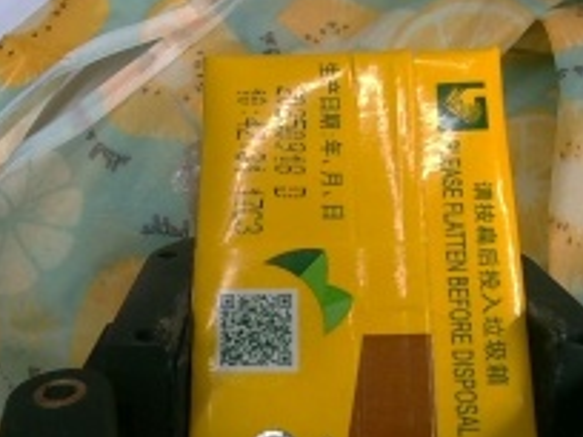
### How far is the yellow drink carton at (364, 304) from me, looking through this camera?
3 inches

### From the camera's point of view, is the point at (172, 38) more than 5 inches away?
[A] Yes
[B] No
[A]

### The point at (4, 247) or the point at (398, 27): which one is nearer the camera?
[A] the point at (398, 27)
[B] the point at (4, 247)
[B]

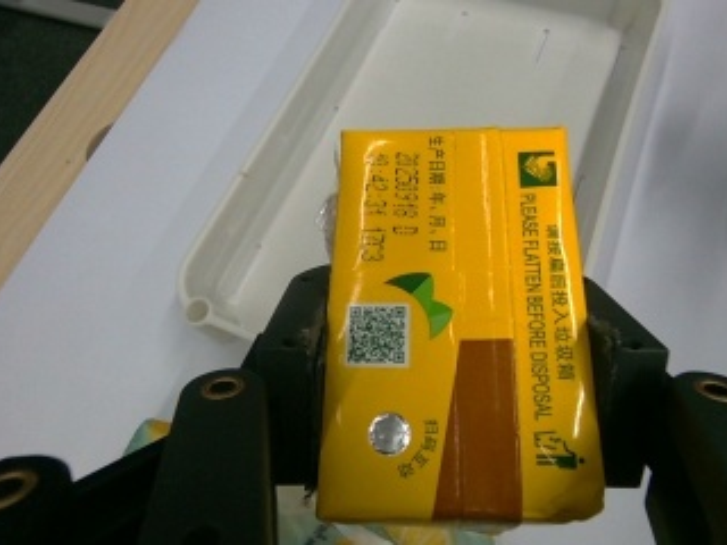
### How far is the point at (648, 228) from me, looking through this camera?
[A] 21 inches
[B] 11 inches
[C] 6 inches
[B]

### From the camera's point of view, is the point at (689, 130) more than 7.6 inches away?
[A] No
[B] Yes
[B]

### The point at (641, 280) or the point at (196, 42): which one is nearer the camera?
[A] the point at (196, 42)
[B] the point at (641, 280)
[B]

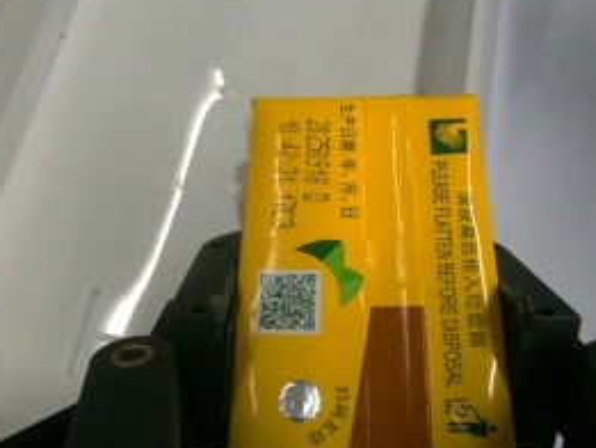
### How far is the point at (58, 40) from me, looking through this camera?
[A] 9 inches
[B] 5 inches
[A]

### From the camera's point of view, is the carton at (371, 298) more than 7.7 inches away?
[A] Yes
[B] No
[B]

### The point at (101, 97) or the point at (576, 369): which one is nearer the camera?
[A] the point at (576, 369)
[B] the point at (101, 97)
[A]

